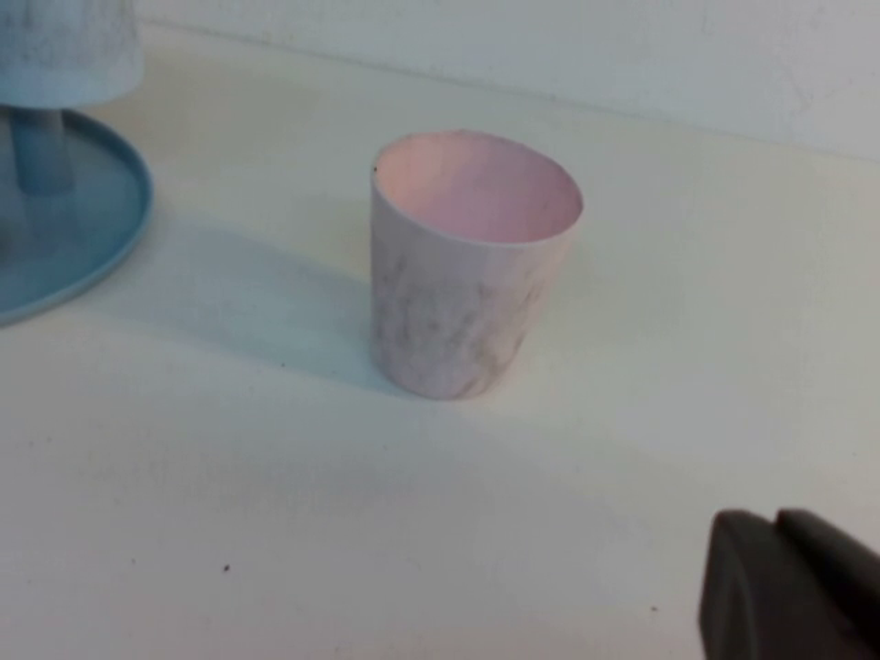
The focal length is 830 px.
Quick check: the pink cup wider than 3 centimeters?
yes
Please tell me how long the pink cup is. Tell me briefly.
At full length, the pink cup measures close to 9.9 centimeters.
